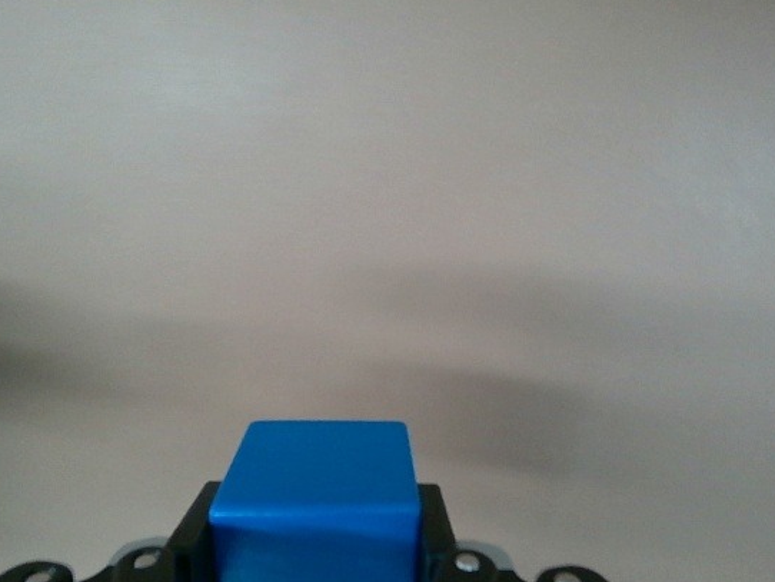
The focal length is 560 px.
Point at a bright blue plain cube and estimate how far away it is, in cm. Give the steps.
Position in the image: (316, 506)
Edges: (215, 536), (418, 536)
Span in the image = 418 − 215 = 203 px
Physical span ≈ 4.7 cm
Distance from the camera = focal length × physical span ÷ span in the image = 560 × 4.7 ÷ 203 = 13.0 cm
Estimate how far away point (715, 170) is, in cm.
32.0
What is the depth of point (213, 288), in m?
0.349
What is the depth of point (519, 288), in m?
0.341
